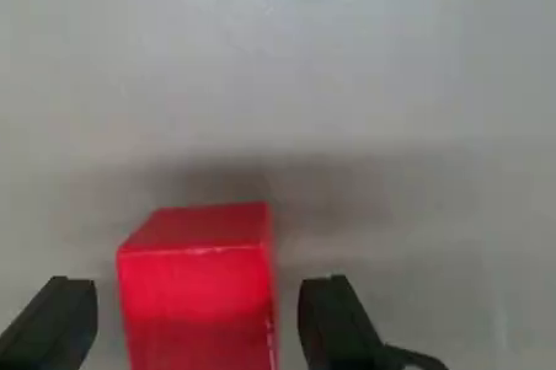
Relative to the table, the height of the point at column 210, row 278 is 6 cm.
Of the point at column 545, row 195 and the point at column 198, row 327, the point at column 545, row 195 is lower.
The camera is 19 cm above the table.
